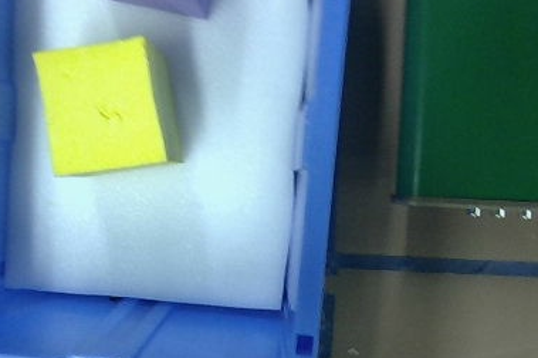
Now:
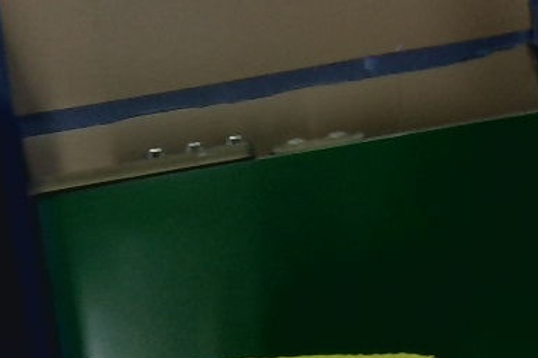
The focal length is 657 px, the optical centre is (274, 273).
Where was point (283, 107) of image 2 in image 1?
out of view
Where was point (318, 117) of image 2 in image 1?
out of view
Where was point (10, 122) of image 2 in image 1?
out of view
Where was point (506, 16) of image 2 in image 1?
out of view
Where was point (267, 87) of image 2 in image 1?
out of view
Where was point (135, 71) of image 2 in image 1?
out of view
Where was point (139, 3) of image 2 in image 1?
out of view
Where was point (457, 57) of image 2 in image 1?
out of view
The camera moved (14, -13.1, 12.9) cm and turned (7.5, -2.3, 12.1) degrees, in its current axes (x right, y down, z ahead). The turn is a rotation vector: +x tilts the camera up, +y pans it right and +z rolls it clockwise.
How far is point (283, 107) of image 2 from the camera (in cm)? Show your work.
In image 1: out of view, so can't triangulate
Depth by eye ~ 29.3 cm
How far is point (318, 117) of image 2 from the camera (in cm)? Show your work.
In image 1: out of view, so can't triangulate
Depth by eye ~ 29.2 cm
